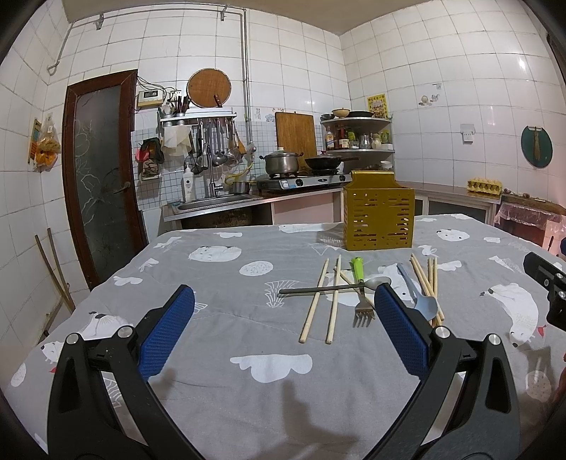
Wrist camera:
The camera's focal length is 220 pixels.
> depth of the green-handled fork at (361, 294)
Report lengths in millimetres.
288 mm
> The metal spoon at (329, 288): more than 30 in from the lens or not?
no
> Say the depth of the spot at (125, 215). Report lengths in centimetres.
134.7 cm
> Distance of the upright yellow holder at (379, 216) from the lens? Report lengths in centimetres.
42.0 cm
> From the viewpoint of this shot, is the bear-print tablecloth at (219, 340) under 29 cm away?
yes
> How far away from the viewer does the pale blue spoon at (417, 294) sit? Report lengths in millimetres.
257 mm
